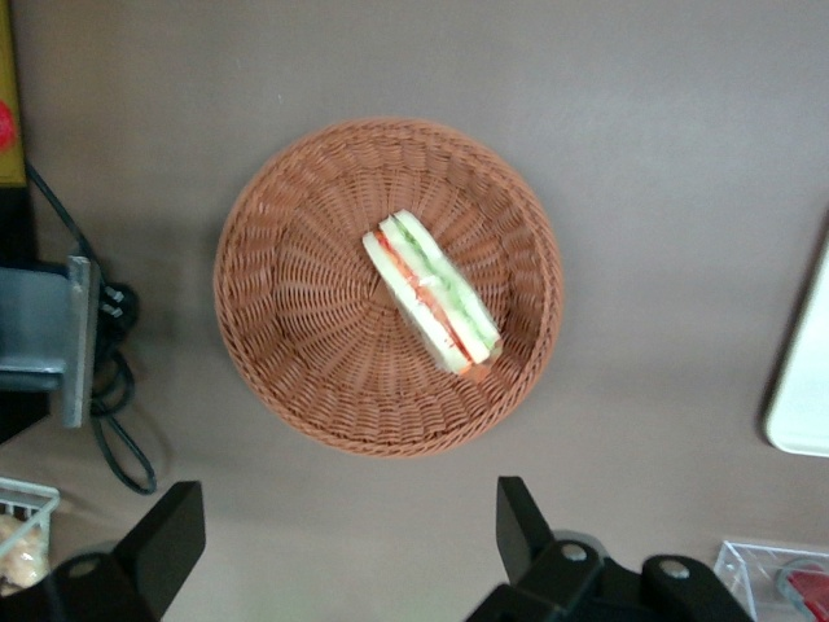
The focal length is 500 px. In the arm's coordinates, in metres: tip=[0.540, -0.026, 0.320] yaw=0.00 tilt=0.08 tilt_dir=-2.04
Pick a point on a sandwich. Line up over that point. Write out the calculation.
Sandwich: at (430, 293)
Going straight down, the gripper lands at: (411, 316)
Offset right in the picture ≈ 0.015 m
Offset up in the picture ≈ 0.017 m
Picture right, in the arm's axes = (cos(yaw), sin(yaw)) = (cos(0.00), sin(0.00)) = (1.000, 0.000)
Picture up, in the arm's axes = (-sin(yaw), cos(yaw)) = (0.000, 1.000)
Move = offset right × picture right + offset up × picture up = 0.015 × (1.000, 0.000) + 0.017 × (0.000, 1.000) = (0.015, 0.017) m
New position = tip + move = (0.540, -0.026) + (0.015, 0.017) = (0.555, -0.009) m
Distance to move = √(0.015² + 0.017²) = 0.023 m
Lined up already (within 0.02 m)? 0.023 ≥ 0.02, so no
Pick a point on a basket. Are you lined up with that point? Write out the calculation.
Basket: at (299, 351)
Going straight down, the gripper lands at: (411, 316)
Offset right in the picture ≈ -0.112 m
Offset up in the picture ≈ -0.056 m
Picture right, in the arm's axes = (cos(yaw), sin(yaw)) = (cos(0.00), sin(0.00)) = (1.000, 0.000)
Picture up, in the arm's axes = (-sin(yaw), cos(yaw)) = (0.000, 1.000)
Move = offset right × picture right + offset up × picture up = -0.112 × (1.000, 0.000) + (-0.056) × (0.000, 1.000) = (-0.112, -0.056) m
New position = tip + move = (0.540, -0.026) + (-0.112, -0.056) = (0.428, -0.082) m
Distance to move = √((-0.112)² + (-0.056)²) = 0.125 m
Lined up (within 0.02 m)? 0.125 ≥ 0.02, so no
